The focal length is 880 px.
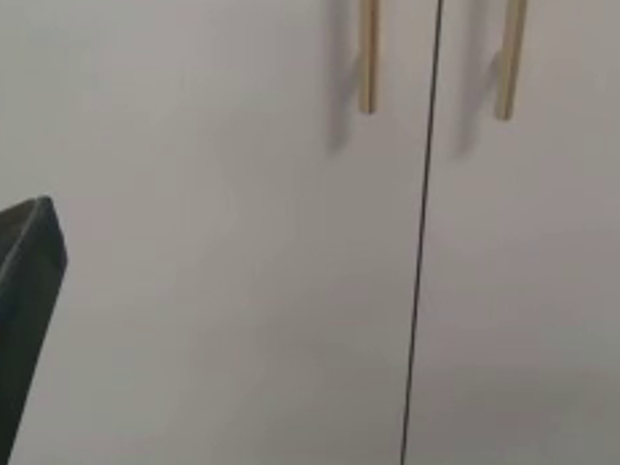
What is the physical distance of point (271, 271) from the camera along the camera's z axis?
61.8 centimetres

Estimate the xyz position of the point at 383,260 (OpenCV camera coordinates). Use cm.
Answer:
(5.1, 2.0, 60.1)

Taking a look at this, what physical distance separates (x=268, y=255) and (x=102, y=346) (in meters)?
0.17

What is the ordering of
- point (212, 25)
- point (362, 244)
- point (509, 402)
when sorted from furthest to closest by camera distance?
point (509, 402) → point (362, 244) → point (212, 25)

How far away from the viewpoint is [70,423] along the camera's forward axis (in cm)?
75.3

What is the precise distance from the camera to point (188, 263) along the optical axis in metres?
0.62

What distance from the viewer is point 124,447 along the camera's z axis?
77.0 cm

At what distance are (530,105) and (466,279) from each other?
14.4cm

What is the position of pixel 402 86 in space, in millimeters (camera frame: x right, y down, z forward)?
(54, -86, 512)

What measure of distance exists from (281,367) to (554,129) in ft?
0.95

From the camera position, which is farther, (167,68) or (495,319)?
(495,319)

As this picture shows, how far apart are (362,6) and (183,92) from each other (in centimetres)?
13.3

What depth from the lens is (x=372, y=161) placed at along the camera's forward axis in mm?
549

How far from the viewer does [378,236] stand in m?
0.59

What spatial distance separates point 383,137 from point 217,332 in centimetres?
21.9

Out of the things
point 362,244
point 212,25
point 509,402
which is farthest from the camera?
point 509,402

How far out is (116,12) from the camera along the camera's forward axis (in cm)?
49.9

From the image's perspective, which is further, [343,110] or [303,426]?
[303,426]

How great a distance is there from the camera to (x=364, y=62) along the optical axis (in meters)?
0.48

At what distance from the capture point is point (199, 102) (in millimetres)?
533

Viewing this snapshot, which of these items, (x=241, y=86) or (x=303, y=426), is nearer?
(x=241, y=86)

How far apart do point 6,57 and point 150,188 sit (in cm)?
12.1

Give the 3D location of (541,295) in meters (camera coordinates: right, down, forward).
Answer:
(0.163, 0.045, 0.609)
